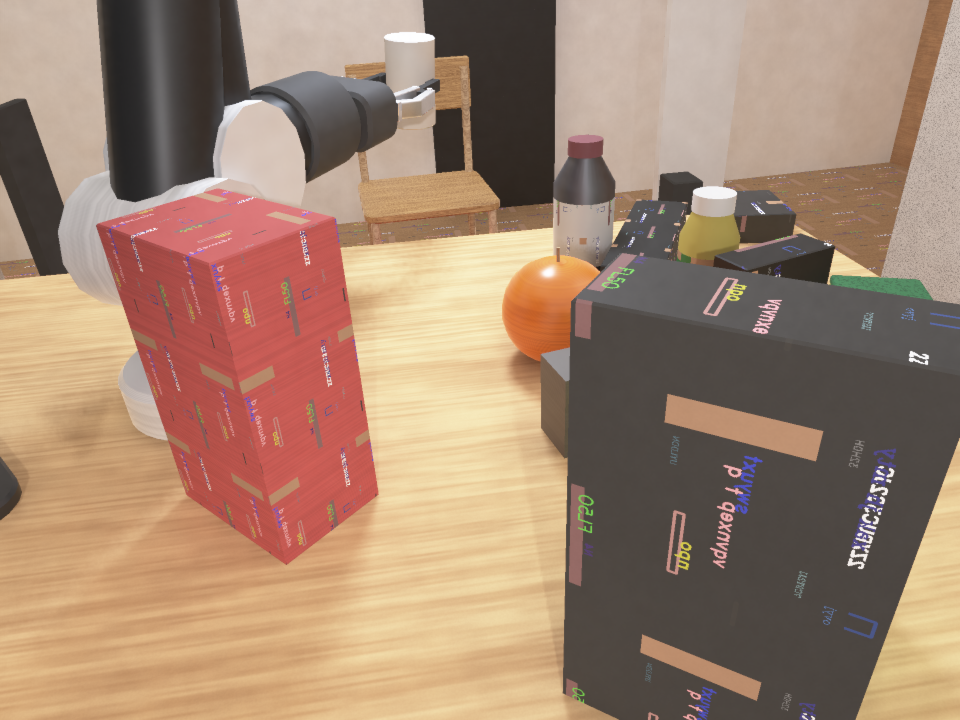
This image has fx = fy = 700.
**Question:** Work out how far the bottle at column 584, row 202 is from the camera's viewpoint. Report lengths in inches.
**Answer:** I'd estimate 23.3 inches.

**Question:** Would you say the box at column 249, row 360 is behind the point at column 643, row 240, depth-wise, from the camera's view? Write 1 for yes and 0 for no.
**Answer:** 0

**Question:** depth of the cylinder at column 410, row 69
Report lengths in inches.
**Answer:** Looks like 25.8 inches.

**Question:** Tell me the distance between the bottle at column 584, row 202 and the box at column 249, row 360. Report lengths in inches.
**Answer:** It comes to 14.8 inches.

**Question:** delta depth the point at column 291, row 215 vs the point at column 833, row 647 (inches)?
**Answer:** 4.4 inches behind.

